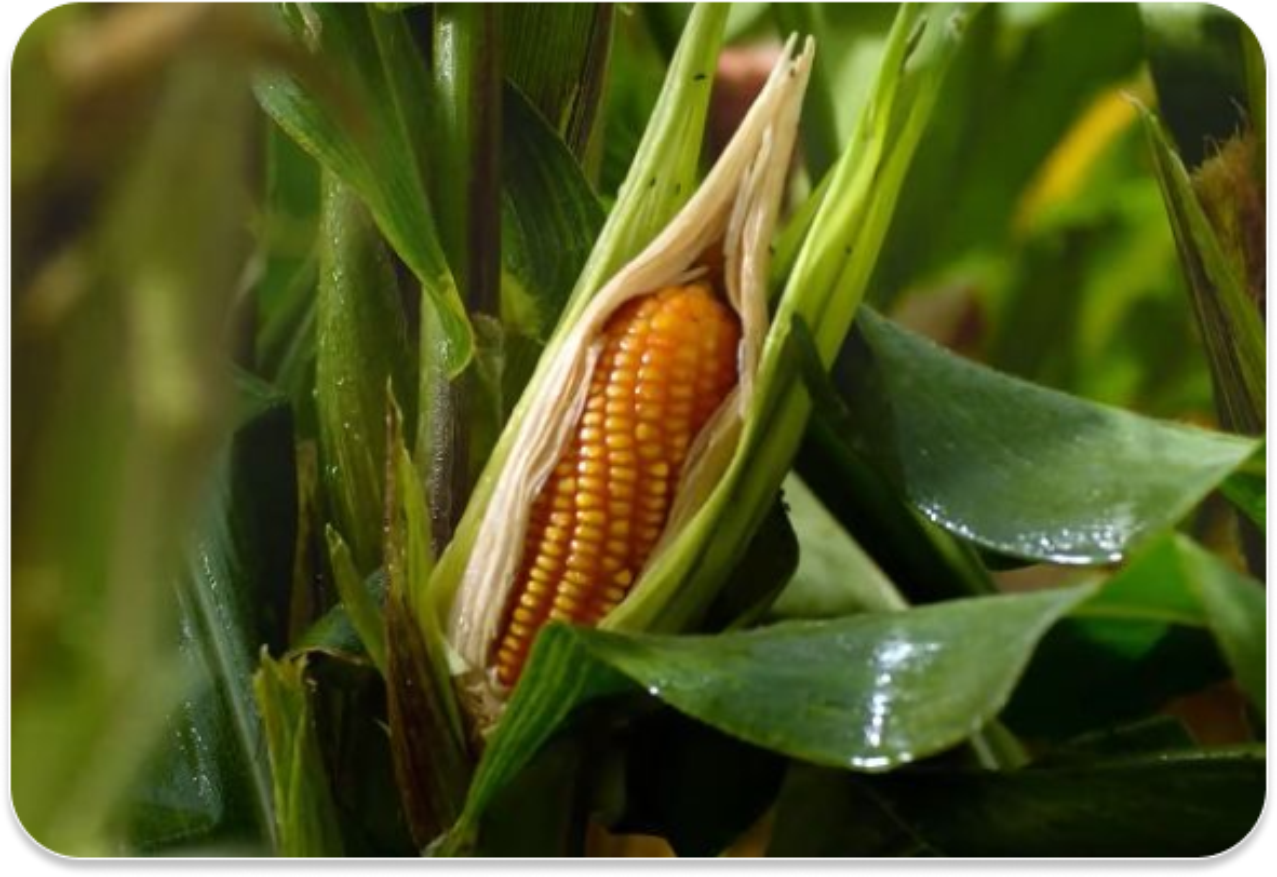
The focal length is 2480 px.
The corn husk at x=577, y=351 sits 874 millimetres from the camera.
Seen from the camera, the surface at x=428, y=31 lies at a depth of 901 millimetres.
The surface at x=428, y=31 and the corn husk at x=577, y=351 sit about 132 millimetres from each other.
Going straight from the surface at x=861, y=690 to the surface at x=789, y=379 covers 120 millimetres.
